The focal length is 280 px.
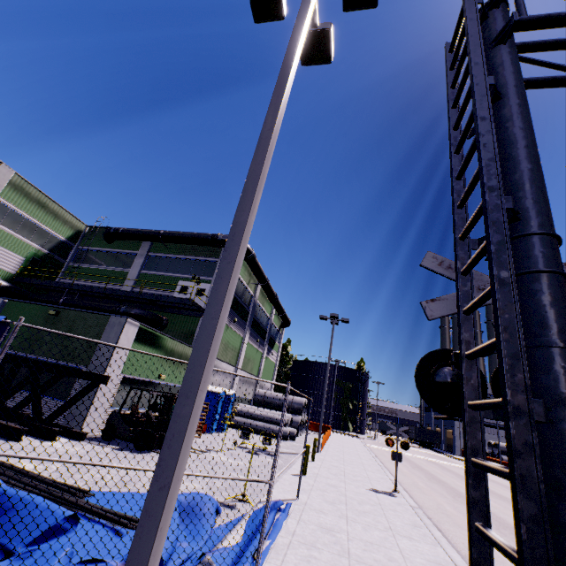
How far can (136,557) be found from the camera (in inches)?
80.5

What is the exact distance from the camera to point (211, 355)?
8.68 ft

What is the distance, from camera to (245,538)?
584 centimetres

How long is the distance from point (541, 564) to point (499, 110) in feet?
14.3

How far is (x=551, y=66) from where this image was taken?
171 inches

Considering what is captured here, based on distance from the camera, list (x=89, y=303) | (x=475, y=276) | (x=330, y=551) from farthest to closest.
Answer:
1. (x=89, y=303)
2. (x=330, y=551)
3. (x=475, y=276)

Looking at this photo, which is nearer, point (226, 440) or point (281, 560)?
point (281, 560)

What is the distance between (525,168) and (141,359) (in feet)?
53.6

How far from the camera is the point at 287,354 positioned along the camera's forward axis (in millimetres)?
63812

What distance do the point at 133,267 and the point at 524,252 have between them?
2704 centimetres

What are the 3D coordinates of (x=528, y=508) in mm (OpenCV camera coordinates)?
(1542, 1420, 1778)

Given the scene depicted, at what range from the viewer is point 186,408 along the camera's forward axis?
2.42m

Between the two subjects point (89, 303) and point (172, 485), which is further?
point (89, 303)

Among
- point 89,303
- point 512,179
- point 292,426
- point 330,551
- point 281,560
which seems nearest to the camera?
point 512,179

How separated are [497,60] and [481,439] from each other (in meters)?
4.72

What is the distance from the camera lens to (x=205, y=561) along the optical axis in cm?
484

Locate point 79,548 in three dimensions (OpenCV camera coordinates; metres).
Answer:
(-3.28, 4.27, 4.55)

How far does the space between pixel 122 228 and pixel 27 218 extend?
697 cm

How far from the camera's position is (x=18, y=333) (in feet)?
47.2

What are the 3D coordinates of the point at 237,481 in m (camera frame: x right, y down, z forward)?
(-1.62, 7.08, 10.09)

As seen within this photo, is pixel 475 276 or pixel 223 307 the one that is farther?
pixel 475 276

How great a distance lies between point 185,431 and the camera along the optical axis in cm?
235

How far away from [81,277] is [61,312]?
531 inches
